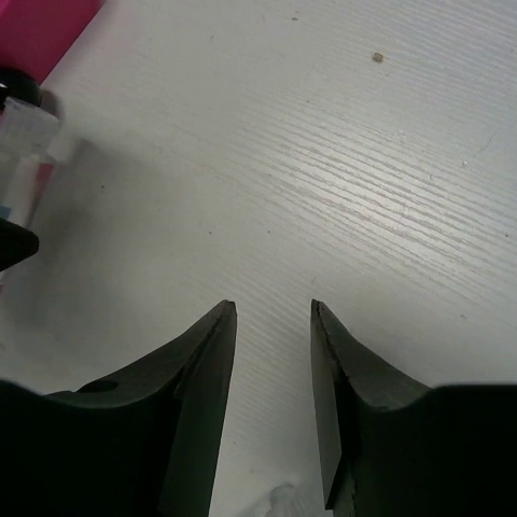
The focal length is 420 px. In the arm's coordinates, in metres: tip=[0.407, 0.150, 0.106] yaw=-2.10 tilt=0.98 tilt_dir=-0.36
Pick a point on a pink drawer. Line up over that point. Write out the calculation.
Pink drawer: at (25, 35)
Going straight down, the gripper lands at: (318, 305)
Error right in the image ~ -0.174 m
Error up in the image ~ 0.163 m
Image right, in the arm's axes = (cos(yaw), sin(yaw)) = (cos(-2.10), sin(-2.10)) = (-0.505, -0.863)
Image up, in the arm's axes = (-sin(yaw), cos(yaw)) = (0.863, -0.505)
Move = error right * image right + error up * image up = -0.174 * (-0.505, -0.863) + 0.163 * (0.863, -0.505) = (0.229, 0.068) m
Target = tip + move = (0.407, 0.150) + (0.229, 0.068) = (0.636, 0.218) m
Length of the move = sqrt(0.229**2 + 0.068**2) = 0.239 m
Lined up before moving (within 0.02 m)? 0.239 >= 0.02, so no
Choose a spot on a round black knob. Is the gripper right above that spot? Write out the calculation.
Round black knob: at (5, 83)
Going straight down, the gripper lands at: (318, 305)
Error right in the image ~ -0.184 m
Error up in the image ~ 0.132 m
Image right, in the arm's axes = (cos(yaw), sin(yaw)) = (cos(-2.10), sin(-2.10)) = (-0.505, -0.863)
Image up, in the arm's axes = (-sin(yaw), cos(yaw)) = (0.863, -0.505)
Move = error right * image right + error up * image up = -0.184 * (-0.505, -0.863) + 0.132 * (0.863, -0.505) = (0.207, 0.092) m
Target = tip + move = (0.407, 0.150) + (0.207, 0.092) = (0.614, 0.242) m
Length of the move = sqrt(0.207**2 + 0.092**2) = 0.227 m
Lined up (within 0.02 m)? 0.227 >= 0.02, so no
